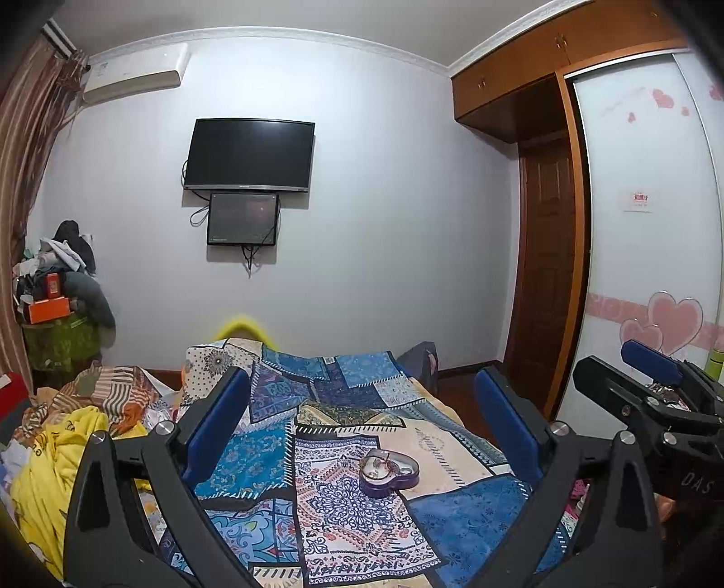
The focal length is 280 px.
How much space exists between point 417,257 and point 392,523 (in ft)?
5.541

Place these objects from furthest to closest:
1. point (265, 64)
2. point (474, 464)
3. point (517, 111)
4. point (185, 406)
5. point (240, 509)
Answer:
point (517, 111)
point (265, 64)
point (185, 406)
point (474, 464)
point (240, 509)

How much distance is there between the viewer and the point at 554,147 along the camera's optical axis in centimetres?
157.8

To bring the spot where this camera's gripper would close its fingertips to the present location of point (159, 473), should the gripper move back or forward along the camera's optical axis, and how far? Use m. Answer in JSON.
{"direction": "back", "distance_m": 0.085}

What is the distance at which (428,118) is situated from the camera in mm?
1724

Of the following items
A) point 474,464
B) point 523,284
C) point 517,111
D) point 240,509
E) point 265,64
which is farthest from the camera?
point 523,284

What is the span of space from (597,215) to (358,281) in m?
1.412

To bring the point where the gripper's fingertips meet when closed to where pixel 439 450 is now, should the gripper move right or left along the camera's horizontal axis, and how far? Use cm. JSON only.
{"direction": "right", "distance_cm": 15.3}

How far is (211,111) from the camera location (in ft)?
4.107

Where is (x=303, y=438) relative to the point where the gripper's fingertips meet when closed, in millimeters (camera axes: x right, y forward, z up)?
(-114, 347, -250)

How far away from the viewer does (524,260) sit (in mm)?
2013

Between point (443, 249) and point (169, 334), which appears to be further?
point (443, 249)

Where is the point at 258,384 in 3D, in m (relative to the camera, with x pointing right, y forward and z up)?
(-0.293, 0.711, -0.259)

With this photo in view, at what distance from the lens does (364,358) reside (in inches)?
40.55

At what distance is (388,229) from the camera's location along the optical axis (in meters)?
1.750

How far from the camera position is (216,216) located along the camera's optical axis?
1.332 metres

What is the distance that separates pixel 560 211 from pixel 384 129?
4.648 ft

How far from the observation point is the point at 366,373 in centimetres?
96.4

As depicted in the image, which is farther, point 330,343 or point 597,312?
point 330,343

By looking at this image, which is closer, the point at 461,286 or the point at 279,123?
the point at 279,123

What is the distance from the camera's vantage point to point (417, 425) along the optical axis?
0.579 m

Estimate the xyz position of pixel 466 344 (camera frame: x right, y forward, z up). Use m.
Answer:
(0.842, 2.132, -0.429)

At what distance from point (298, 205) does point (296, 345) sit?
0.850m

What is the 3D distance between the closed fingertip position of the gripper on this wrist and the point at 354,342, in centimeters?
168.7

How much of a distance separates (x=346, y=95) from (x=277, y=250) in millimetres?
1134

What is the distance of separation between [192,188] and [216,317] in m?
0.760

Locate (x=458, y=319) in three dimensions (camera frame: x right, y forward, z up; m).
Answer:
(0.740, 2.060, -0.215)
